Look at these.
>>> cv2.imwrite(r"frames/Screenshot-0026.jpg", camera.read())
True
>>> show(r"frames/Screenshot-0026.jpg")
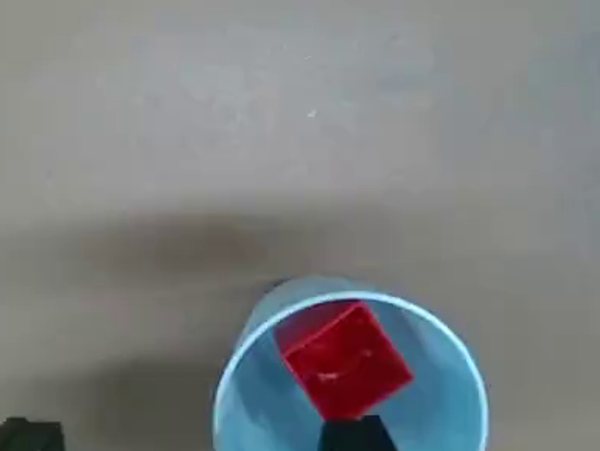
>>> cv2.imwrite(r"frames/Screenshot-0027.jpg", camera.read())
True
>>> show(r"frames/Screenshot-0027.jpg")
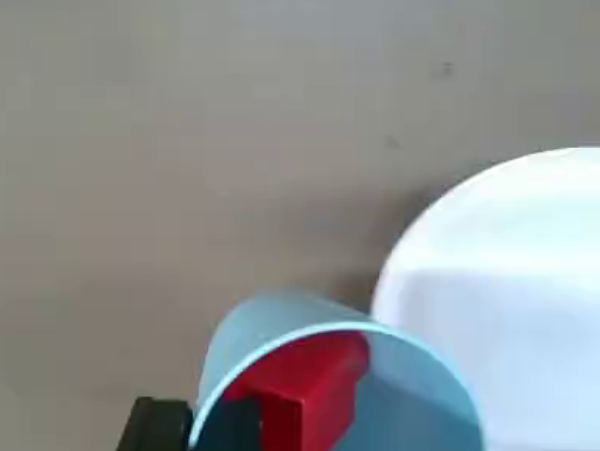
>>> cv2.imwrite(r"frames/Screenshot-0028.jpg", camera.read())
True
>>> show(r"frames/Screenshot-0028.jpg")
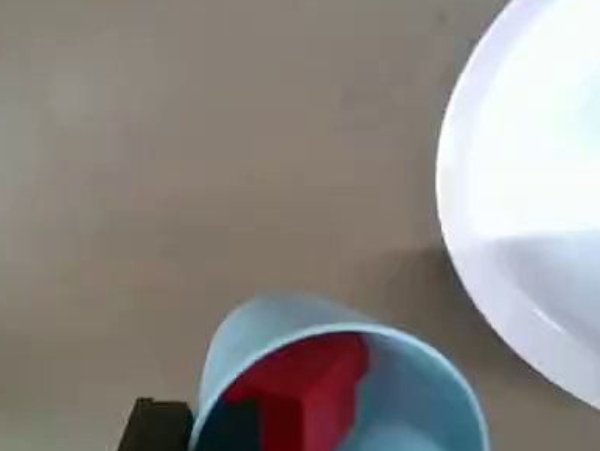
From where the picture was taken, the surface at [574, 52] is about 20.8 centimeters away.
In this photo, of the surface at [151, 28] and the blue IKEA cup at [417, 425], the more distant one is the surface at [151, 28].
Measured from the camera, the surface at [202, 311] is 37.0 centimeters away.
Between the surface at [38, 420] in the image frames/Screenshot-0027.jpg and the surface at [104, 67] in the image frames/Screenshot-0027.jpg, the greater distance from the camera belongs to the surface at [38, 420] in the image frames/Screenshot-0027.jpg.
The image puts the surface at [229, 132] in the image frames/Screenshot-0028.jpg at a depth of 30.9 centimeters.
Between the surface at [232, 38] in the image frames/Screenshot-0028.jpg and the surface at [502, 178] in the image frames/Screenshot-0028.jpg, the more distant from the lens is the surface at [232, 38] in the image frames/Screenshot-0028.jpg.
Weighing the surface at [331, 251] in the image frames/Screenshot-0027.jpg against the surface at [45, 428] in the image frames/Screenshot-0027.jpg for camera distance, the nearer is the surface at [331, 251] in the image frames/Screenshot-0027.jpg.
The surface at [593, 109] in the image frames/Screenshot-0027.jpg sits 28.7 centimeters from the camera.
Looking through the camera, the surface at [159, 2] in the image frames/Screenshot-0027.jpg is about 31.0 centimeters away.
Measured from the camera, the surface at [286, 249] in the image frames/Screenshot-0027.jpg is 32.7 centimeters away.
